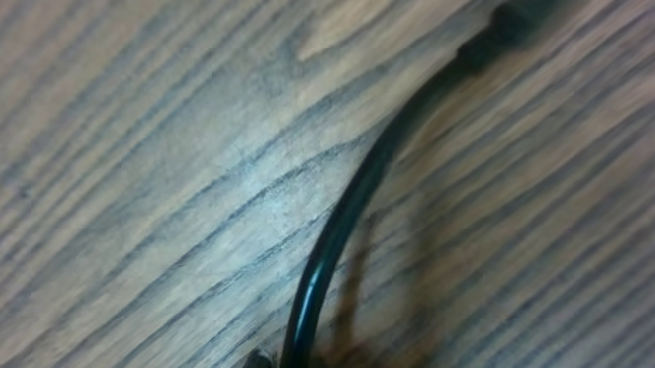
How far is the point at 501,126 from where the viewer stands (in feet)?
0.377

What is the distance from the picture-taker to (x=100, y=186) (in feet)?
0.399

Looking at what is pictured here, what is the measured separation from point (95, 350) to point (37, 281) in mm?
26

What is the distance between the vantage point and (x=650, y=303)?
0.358 ft

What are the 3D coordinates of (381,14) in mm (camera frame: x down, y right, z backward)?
(-43, 13, -119)

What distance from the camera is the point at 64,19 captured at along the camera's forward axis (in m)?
0.126

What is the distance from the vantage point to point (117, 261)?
120mm

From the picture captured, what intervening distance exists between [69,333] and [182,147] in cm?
6.0

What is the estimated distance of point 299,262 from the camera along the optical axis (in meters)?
0.116

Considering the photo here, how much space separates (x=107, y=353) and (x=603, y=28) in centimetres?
15.0

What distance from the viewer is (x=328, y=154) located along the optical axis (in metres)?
0.118

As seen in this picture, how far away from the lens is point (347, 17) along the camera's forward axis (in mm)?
120

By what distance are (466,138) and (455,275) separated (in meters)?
0.034

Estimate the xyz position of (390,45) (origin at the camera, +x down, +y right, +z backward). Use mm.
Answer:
(-35, 16, -118)

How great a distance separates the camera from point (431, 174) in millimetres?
115

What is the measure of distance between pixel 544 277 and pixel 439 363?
32mm

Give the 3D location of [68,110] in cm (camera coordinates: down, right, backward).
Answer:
(-2.0, -7.2, -12.4)

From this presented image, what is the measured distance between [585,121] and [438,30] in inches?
1.63
